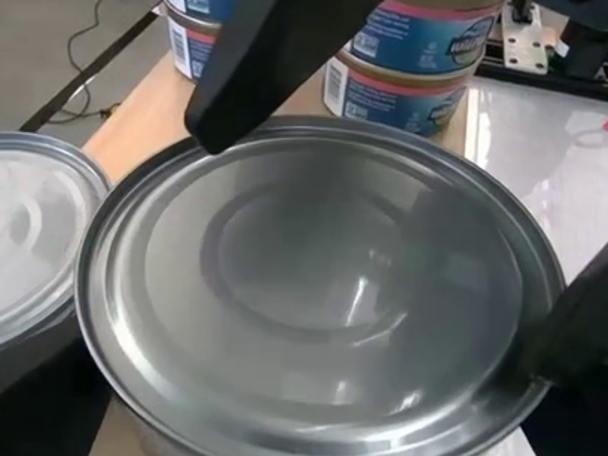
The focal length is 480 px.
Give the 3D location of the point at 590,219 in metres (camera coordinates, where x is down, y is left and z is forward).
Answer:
(-0.008, -0.265, 0.468)

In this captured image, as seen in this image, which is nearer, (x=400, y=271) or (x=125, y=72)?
(x=400, y=271)

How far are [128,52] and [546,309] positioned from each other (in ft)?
7.611

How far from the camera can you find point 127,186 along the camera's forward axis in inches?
3.48

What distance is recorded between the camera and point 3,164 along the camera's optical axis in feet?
0.477

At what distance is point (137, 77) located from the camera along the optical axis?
6.490 feet

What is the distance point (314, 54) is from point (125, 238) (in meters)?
0.054

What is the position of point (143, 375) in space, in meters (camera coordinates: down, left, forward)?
(0.021, 0.023, 0.066)

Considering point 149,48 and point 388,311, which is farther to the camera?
point 149,48

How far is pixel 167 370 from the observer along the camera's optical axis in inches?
2.60

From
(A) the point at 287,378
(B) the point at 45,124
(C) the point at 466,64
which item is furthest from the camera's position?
(B) the point at 45,124

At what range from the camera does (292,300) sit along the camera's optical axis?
0.251 feet

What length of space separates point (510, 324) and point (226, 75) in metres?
0.063

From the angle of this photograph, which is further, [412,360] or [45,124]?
[45,124]

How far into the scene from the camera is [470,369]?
2.88 inches

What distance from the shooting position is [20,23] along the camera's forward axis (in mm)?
2181

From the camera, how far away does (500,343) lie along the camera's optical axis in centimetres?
7.8

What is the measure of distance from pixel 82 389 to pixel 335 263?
0.050 meters

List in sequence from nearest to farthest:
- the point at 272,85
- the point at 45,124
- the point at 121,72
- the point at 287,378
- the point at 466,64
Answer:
the point at 287,378 → the point at 272,85 → the point at 466,64 → the point at 45,124 → the point at 121,72

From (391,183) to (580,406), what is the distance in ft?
0.165

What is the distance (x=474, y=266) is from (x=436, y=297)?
11mm

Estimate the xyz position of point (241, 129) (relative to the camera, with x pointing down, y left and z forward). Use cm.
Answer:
(-1.9, 1.2, 9.3)

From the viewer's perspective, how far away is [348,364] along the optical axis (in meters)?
0.070
